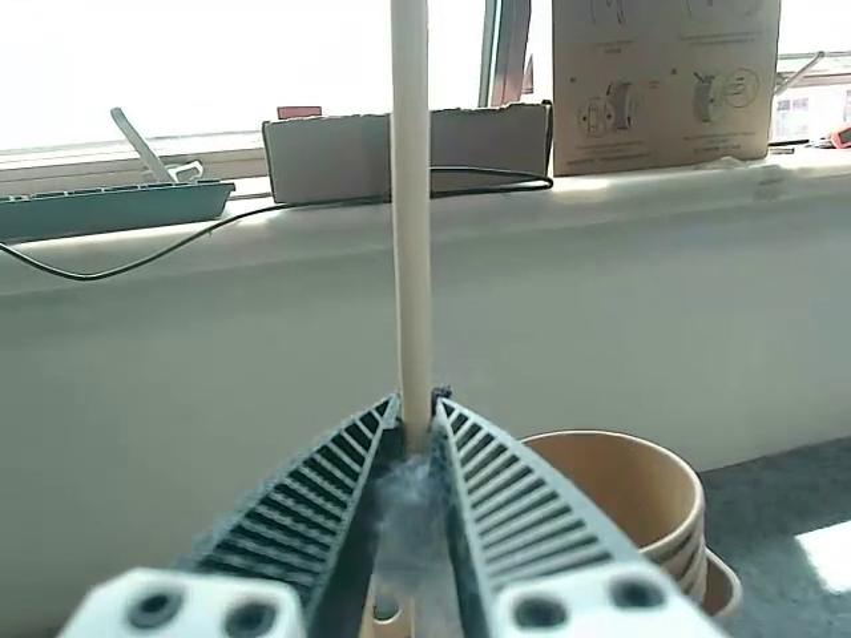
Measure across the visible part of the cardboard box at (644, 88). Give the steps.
Physical size ≈ 19.3 cm
Opposite edges: (553, 88), (773, 88)
Size in pixels = 773 - 553 = 220 px
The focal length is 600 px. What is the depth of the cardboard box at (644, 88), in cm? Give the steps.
Distance from the camera = focal length · physical size / size in pixels = 600 · 19.3 / 220 = 52.6 cm
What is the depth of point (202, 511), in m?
0.451
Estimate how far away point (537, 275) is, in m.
0.474
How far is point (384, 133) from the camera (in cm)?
39.6
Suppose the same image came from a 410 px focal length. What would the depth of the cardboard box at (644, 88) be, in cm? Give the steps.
Distance from the camera = focal length · physical size / size in pixels = 410 · 19.3 / 220 = 36.0 cm
